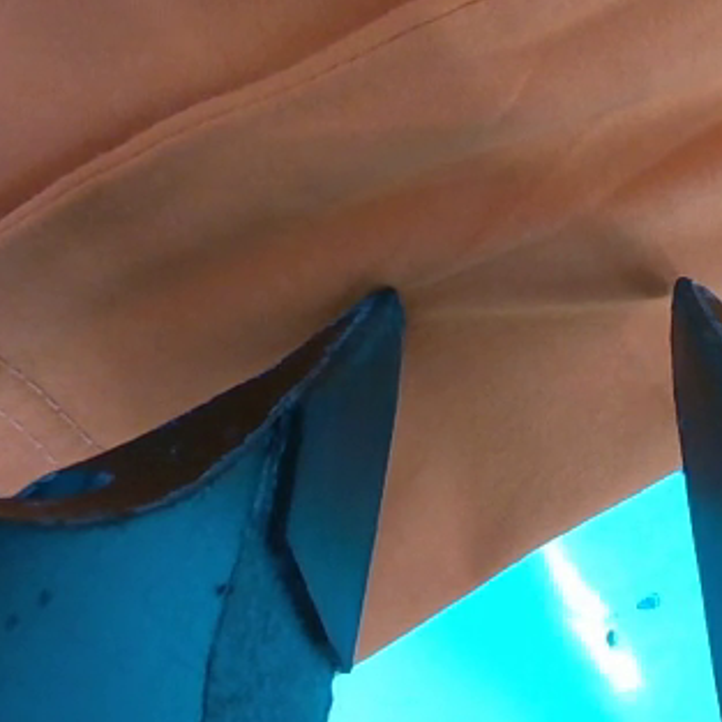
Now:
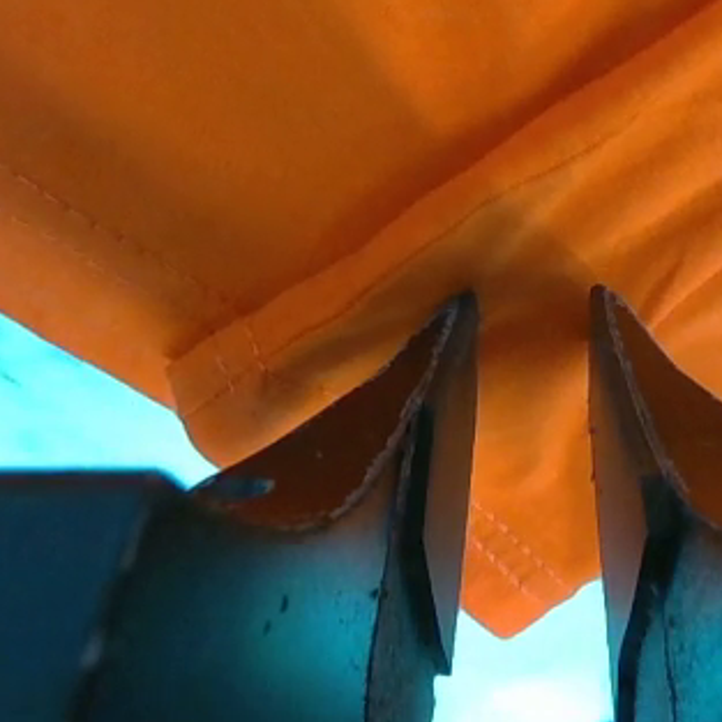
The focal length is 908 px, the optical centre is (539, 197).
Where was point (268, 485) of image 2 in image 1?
on the gripper
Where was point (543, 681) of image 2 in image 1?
out of view
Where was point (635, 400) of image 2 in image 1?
on the gripper
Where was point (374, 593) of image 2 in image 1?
on the gripper
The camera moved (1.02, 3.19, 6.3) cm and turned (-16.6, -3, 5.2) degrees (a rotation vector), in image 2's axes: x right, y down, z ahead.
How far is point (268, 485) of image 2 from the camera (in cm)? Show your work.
Match in image 1: it moves with the camera, so can't triangulate
Depth: about 7.3 cm
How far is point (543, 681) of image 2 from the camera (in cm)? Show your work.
Match in image 1: out of view, so can't triangulate
Depth: about 24.8 cm
